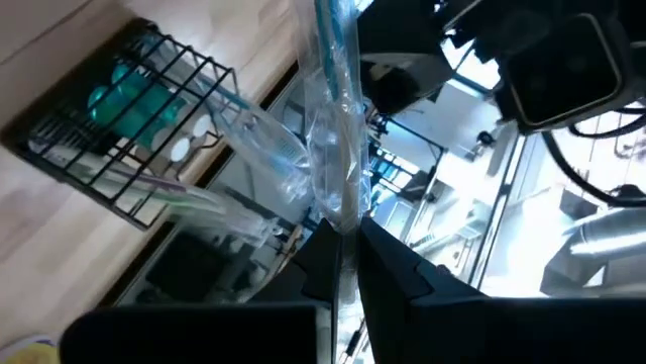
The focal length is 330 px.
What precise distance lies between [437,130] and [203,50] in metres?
4.283

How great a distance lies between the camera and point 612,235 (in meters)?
2.111

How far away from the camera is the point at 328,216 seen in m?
0.094

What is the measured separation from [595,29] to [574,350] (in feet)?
0.569

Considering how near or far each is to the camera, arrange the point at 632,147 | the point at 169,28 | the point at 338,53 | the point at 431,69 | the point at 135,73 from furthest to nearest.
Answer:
the point at 632,147 > the point at 169,28 > the point at 135,73 > the point at 431,69 > the point at 338,53

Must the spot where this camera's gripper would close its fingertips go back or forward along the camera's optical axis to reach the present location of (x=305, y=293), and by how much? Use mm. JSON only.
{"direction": "back", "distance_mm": 49}

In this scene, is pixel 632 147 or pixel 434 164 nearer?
pixel 632 147

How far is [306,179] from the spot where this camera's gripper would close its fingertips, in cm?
19.0

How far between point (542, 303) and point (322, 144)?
0.064 meters

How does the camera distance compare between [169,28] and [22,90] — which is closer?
[22,90]

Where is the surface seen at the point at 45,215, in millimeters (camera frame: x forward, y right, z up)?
(326, -276, -37)

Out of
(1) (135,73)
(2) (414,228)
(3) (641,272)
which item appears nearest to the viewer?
(1) (135,73)

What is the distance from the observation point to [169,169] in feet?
0.927

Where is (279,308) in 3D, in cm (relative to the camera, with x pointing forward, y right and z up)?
(3.5, -0.4, -1.4)

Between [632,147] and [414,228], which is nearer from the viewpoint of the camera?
[632,147]

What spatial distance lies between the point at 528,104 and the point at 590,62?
3.1cm

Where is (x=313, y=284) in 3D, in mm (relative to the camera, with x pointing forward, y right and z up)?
(64, -1, -21)

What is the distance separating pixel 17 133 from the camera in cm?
24.4

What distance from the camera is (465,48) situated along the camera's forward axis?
0.182 meters

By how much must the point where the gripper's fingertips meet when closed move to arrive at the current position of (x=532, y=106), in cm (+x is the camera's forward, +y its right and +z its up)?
(6.3, 10.1, 5.7)

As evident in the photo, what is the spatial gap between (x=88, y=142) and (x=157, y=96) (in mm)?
65

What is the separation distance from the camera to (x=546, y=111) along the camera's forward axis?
0.552 feet

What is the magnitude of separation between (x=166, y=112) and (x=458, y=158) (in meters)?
4.390

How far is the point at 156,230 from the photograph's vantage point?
21.06 inches

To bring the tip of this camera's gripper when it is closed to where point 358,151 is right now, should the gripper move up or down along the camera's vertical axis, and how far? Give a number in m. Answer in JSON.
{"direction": "up", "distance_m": 0.026}

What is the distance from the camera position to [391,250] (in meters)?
0.080

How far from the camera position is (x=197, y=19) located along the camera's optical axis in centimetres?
36.4
